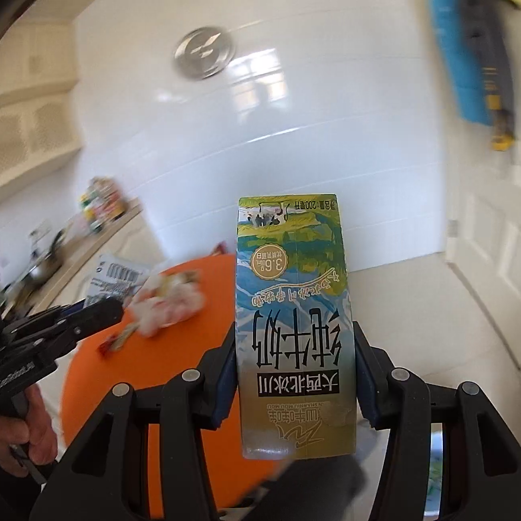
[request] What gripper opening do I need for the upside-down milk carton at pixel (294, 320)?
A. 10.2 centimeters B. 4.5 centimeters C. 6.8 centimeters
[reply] B. 4.5 centimeters
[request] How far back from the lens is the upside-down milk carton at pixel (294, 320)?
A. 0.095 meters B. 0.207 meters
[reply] A. 0.095 meters
